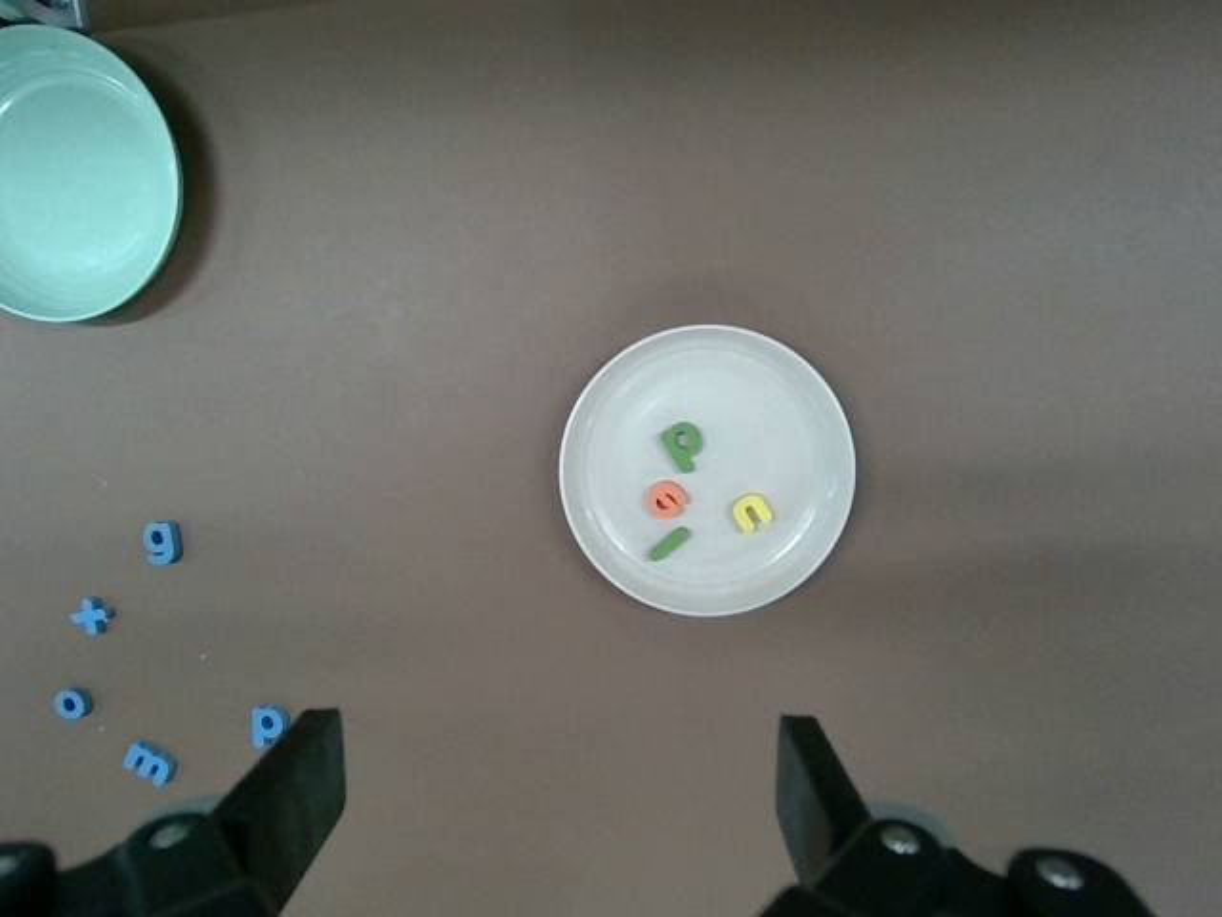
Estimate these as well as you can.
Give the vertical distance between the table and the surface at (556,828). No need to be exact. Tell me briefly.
Measured up from the table, the surface at (556,828) is at 0 centimetres.
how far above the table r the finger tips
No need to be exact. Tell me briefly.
The fingertips are 37 centimetres off the table.
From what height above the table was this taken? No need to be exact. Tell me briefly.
The camera is 52 centimetres above the table.
